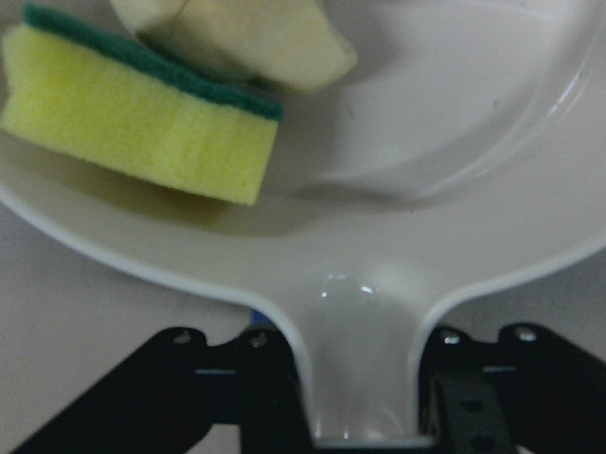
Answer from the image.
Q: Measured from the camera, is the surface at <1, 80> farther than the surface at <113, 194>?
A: no
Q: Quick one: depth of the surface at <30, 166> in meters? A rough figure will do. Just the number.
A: 0.13
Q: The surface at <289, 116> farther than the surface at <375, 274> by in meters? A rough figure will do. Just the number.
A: 0.03
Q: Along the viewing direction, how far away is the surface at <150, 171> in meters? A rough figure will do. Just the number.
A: 0.13
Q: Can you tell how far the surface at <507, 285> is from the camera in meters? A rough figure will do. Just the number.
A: 0.13
